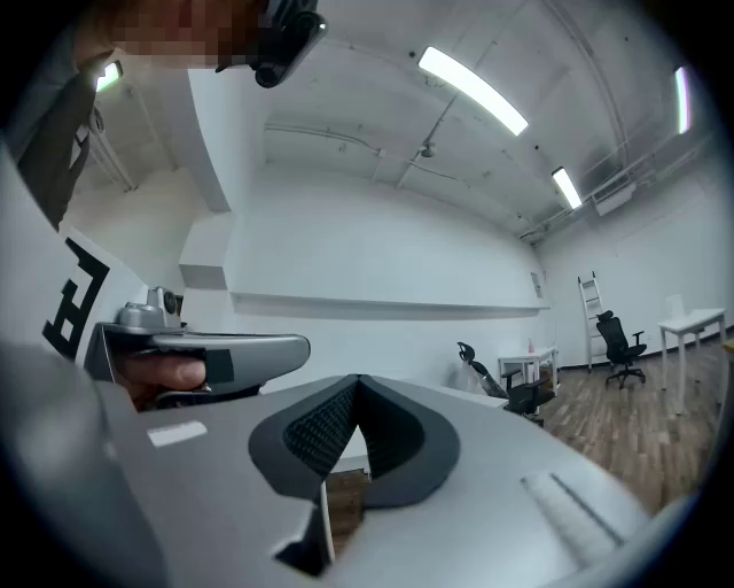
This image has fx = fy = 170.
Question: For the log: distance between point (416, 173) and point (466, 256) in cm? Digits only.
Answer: 129

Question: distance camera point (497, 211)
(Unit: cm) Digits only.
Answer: 250

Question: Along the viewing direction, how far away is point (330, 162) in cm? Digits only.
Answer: 176

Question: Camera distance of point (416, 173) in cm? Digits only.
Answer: 197

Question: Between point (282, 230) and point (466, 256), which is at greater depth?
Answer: point (466, 256)

